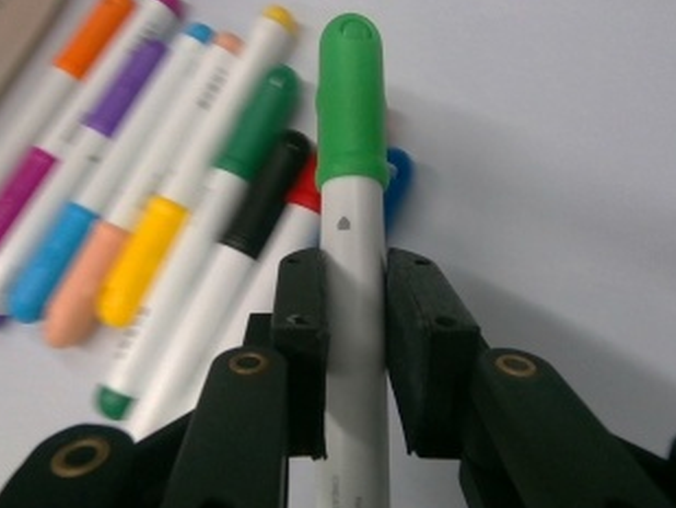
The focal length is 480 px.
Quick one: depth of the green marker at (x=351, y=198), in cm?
10.2
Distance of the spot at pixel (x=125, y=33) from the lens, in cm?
20.0
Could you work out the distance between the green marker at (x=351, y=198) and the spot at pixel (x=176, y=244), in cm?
8.6
